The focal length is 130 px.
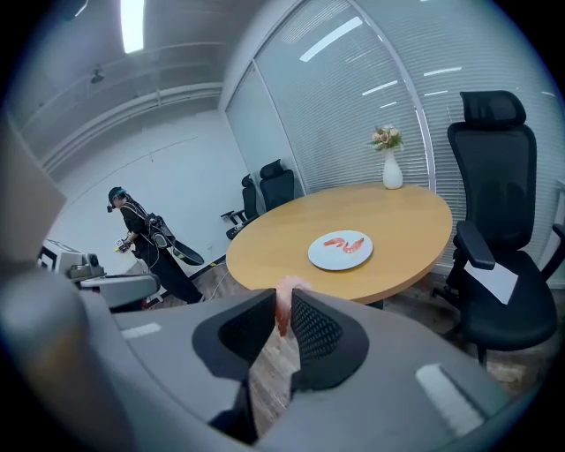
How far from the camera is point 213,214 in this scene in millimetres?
2004

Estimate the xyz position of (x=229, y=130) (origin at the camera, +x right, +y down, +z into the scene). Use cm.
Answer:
(-90.2, -157.1, 187.3)

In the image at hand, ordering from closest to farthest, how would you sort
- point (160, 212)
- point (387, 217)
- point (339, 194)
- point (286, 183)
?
1. point (387, 217)
2. point (339, 194)
3. point (286, 183)
4. point (160, 212)

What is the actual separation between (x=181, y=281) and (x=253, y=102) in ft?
7.157

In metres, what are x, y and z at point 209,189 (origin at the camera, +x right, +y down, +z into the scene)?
(-1.185, -0.550, 1.934)

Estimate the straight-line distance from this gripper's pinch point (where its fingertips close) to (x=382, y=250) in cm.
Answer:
26.1

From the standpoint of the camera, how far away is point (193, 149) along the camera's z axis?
1.722 meters

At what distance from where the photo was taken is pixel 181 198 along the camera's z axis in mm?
1726

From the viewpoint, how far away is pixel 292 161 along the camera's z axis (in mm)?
1282

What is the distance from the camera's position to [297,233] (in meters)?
0.481

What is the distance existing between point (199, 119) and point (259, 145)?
53.90 inches

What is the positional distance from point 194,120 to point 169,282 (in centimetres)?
243.3

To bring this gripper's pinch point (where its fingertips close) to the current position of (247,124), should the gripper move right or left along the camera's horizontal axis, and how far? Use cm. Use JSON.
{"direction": "left", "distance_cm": 47.4}

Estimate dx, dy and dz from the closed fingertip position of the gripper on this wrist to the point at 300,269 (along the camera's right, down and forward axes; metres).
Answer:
(0.046, 0.053, 0.187)

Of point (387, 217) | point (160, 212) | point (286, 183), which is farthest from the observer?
point (160, 212)

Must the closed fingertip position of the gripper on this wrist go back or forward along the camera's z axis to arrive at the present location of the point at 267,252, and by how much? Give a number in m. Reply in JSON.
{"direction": "forward", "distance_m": 0.315}

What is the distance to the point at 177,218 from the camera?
5.634ft

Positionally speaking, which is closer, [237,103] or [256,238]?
[256,238]

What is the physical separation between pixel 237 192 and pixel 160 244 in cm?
140.4

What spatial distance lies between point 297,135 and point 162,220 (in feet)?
5.533

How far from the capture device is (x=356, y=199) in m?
0.585

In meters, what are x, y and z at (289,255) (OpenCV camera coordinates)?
(0.015, 0.089, 0.365)

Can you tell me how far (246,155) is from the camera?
190.4 centimetres

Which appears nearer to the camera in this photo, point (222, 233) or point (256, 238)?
point (256, 238)

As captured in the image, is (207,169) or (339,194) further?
(207,169)

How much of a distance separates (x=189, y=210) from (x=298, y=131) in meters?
1.879

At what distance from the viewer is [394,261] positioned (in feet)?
0.675
